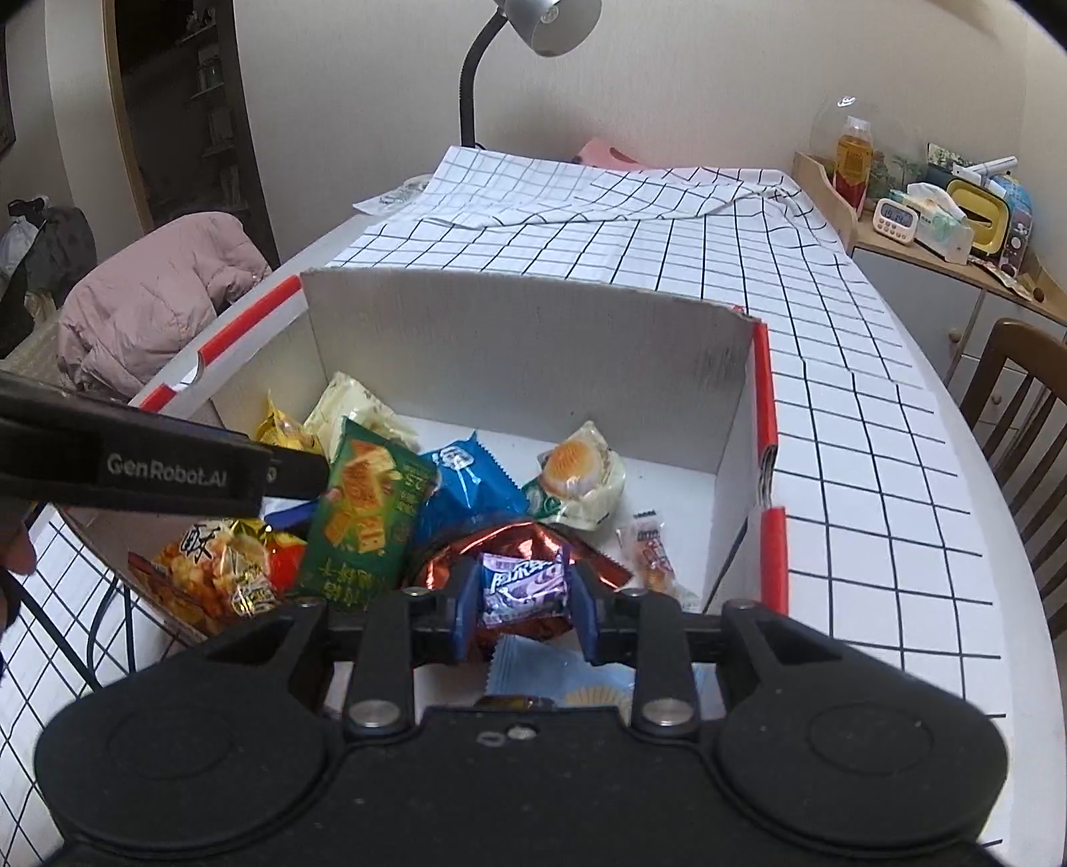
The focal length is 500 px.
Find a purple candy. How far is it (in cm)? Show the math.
Location: (517, 588)
Edges: (524, 559), (526, 619)
Apparent size = sqrt((526 - 524)^2 + (619 - 559)^2) = 60 px
Real size: about 1.8 cm
Depth = focal length * real size / apparent size = 500 * 1.8 / 60 = 15.0 cm
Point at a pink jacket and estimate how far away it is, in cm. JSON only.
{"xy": [157, 293], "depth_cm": 75.7}
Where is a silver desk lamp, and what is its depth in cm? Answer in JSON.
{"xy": [553, 28], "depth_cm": 52.0}
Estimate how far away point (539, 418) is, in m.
0.302
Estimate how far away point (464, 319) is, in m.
0.272
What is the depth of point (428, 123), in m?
0.877
